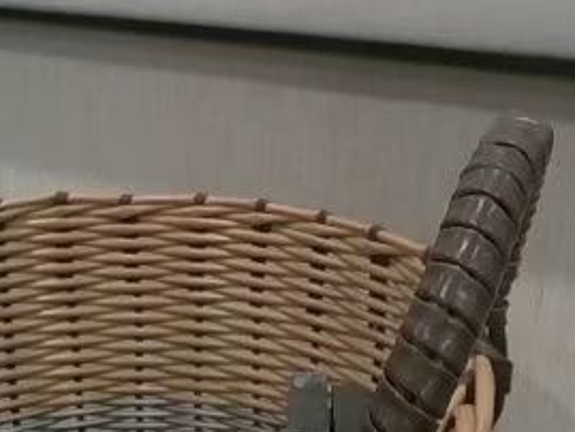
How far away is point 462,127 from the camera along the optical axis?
19.10 inches

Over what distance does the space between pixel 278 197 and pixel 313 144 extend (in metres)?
0.046

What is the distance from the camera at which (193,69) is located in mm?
556

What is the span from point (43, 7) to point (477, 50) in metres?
0.304

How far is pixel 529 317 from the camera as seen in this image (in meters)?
0.503

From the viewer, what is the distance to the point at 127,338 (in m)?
0.424

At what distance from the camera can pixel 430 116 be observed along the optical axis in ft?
1.613

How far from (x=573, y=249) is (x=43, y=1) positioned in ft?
1.251

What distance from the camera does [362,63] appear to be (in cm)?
50.1

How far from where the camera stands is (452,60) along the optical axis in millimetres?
453

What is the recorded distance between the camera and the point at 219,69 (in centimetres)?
54.7

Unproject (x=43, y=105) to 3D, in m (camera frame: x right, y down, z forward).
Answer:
(-0.184, -0.083, 0.628)

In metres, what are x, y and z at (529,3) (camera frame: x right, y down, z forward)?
(0.124, -0.109, 0.429)

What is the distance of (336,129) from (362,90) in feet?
0.100

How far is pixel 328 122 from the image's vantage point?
524 millimetres

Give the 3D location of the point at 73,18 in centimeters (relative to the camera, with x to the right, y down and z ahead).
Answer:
(-14.5, -13.4, 56.2)
